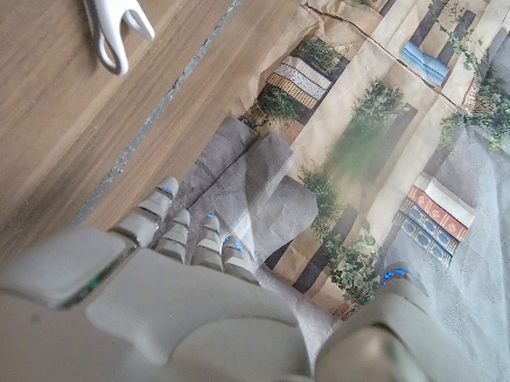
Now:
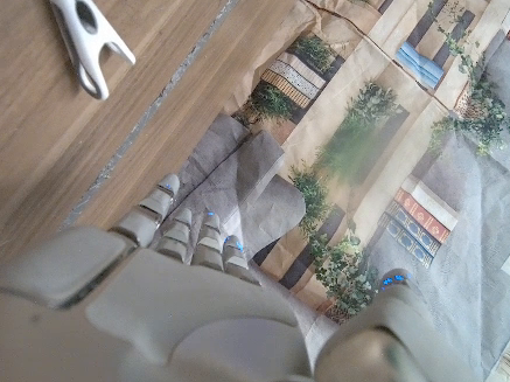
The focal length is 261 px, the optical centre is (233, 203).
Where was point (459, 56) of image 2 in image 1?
[463, 54]
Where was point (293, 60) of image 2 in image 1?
[298, 63]
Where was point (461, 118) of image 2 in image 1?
[470, 114]
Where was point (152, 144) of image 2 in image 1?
[163, 141]
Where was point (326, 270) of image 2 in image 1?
[341, 272]
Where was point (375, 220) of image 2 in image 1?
[389, 219]
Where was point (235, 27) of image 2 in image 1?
[243, 25]
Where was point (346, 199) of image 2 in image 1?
[358, 198]
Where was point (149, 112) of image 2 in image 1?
[162, 105]
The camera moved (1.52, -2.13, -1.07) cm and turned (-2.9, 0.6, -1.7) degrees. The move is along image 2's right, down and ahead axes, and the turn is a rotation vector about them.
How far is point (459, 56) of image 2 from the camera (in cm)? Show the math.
Match in image 1: (463, 54)
Lens distortion: small, but non-square pixels can throw off triangulation
Estimated depth ~ 64.6 cm
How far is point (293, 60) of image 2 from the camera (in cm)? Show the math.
Match in image 1: (298, 63)
Lens distortion: small, but non-square pixels can throw off triangulation
Estimated depth ~ 58.5 cm
